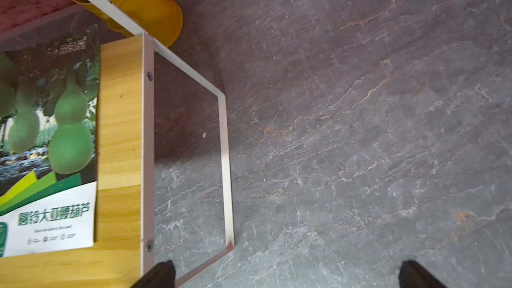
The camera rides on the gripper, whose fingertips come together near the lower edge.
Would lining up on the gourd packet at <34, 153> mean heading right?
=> no
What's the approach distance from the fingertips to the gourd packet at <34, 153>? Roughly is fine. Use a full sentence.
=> For the fingertips to be even with the gourd packet at <34, 153>, the arm must advance 111 millimeters.
